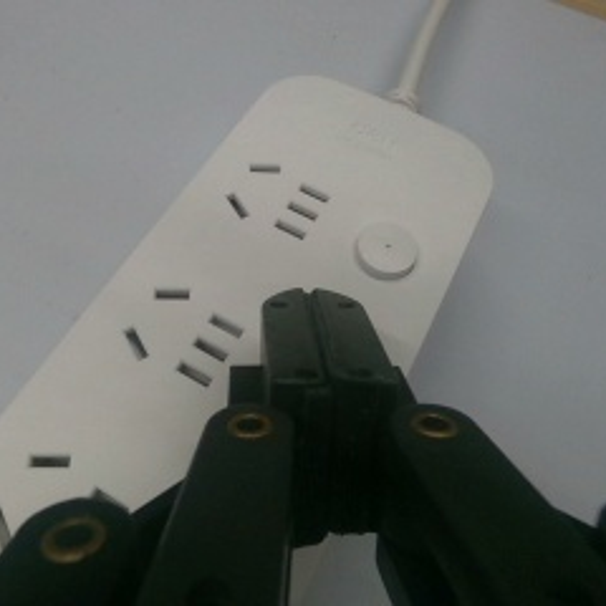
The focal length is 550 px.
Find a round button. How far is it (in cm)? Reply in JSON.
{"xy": [387, 248], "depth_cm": 13.0}
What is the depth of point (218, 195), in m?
0.136
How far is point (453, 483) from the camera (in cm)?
6.1
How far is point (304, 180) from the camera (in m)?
0.139
